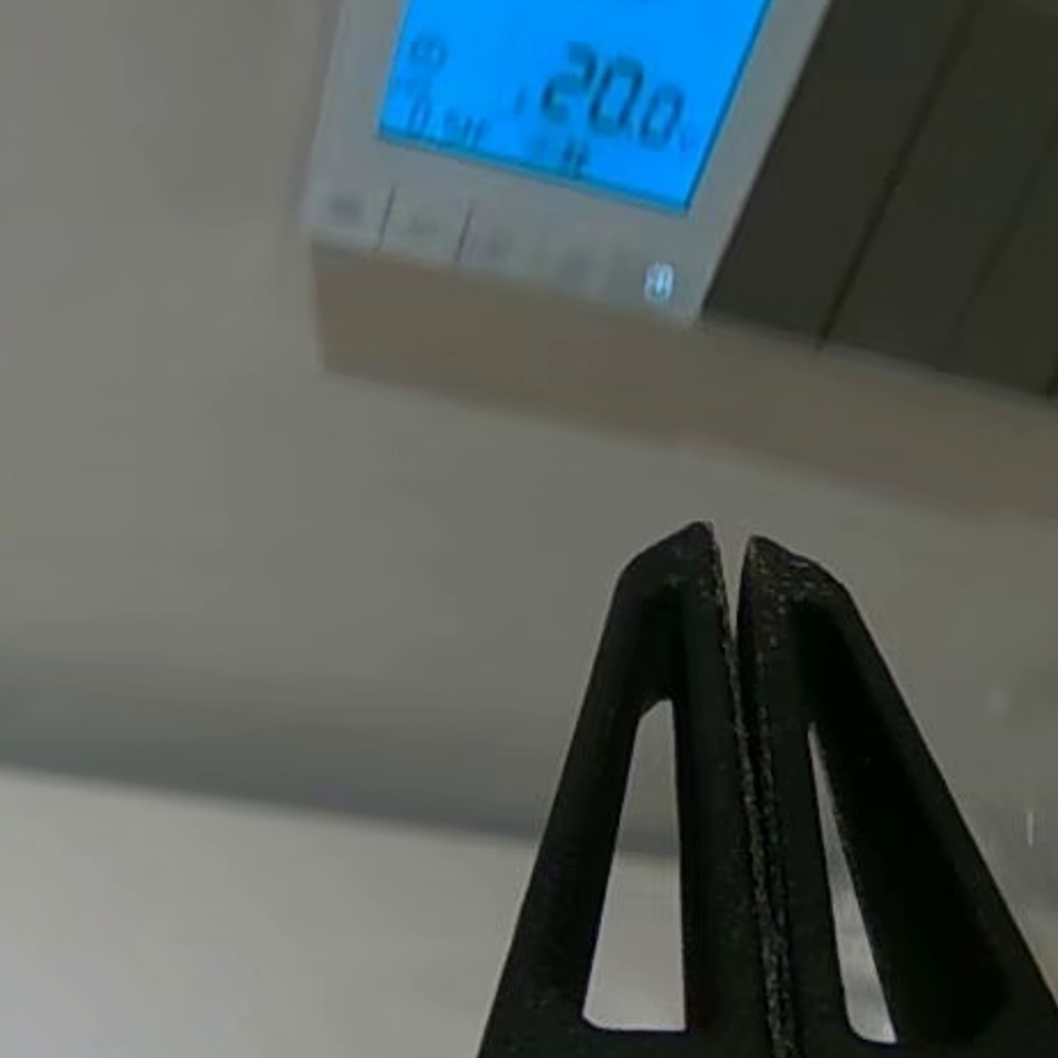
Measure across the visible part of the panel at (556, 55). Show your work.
Actual size ≈ 8.7 cm
Edges: (340, 2), (783, 112)
Size in pixels = √((783 − 340)² + (112 − 2)²) = 456 px
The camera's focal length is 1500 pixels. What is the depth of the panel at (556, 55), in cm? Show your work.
Depth = focal length × actual size ÷ size in pixels = 1500 × 8.7 ÷ 456 = 28.6 cm
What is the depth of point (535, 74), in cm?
28.6
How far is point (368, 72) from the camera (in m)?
0.284
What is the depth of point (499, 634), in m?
0.411
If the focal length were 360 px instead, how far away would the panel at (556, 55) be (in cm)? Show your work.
Depth = focal length × actual size ÷ size in pixels = 360 × 8.7 ÷ 456 = 6.9 cm
